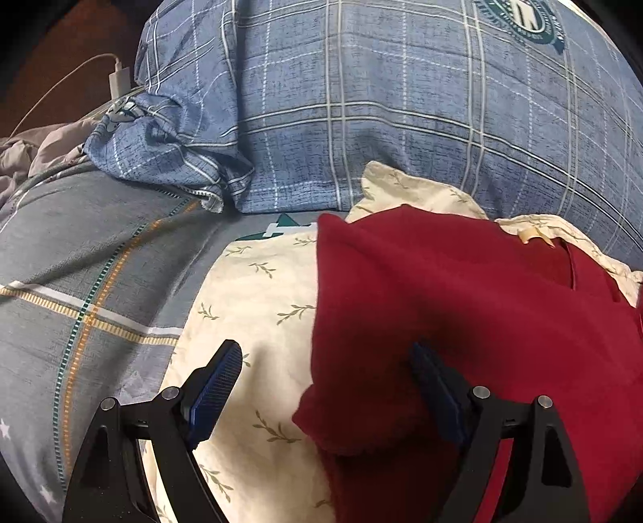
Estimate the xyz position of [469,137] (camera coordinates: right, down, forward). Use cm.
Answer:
(14.6, -13.8, 19.1)

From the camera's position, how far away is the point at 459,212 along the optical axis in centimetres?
22.0

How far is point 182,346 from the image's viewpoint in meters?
0.16

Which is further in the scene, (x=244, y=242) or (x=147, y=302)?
(x=244, y=242)

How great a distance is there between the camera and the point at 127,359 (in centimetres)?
14.6

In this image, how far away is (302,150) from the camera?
238 mm

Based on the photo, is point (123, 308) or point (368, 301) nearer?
point (368, 301)

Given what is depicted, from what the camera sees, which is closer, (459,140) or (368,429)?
(368,429)

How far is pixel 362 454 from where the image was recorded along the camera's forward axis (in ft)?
0.27

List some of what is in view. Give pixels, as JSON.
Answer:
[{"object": "red shirt", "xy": [462, 322]}]

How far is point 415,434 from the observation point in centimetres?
8.2

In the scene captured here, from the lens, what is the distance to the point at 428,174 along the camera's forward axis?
0.734 ft

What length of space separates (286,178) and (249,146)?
58 mm

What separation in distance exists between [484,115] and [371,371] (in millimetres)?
261

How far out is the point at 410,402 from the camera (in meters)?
0.09

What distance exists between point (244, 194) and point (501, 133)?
300mm

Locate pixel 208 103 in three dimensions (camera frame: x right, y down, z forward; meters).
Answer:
(-0.128, -0.189, 0.206)

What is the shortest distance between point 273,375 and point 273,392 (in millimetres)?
11
